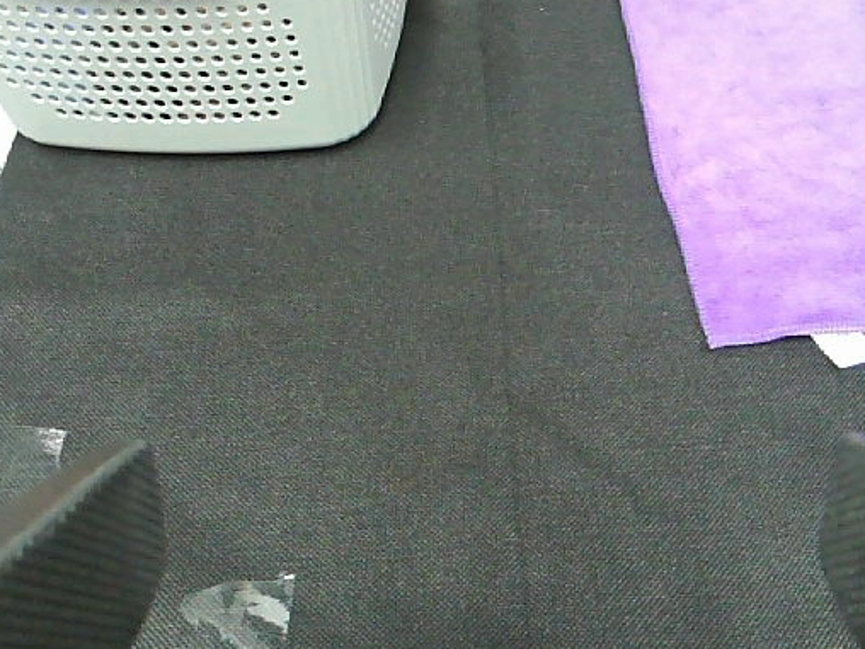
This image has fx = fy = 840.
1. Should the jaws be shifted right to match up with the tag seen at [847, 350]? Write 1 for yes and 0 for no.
1
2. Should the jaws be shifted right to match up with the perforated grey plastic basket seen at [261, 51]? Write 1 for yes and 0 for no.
0
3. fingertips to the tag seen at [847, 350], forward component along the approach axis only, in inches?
~11.3 in.
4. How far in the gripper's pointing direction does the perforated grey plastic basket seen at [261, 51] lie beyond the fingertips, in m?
~0.375 m.
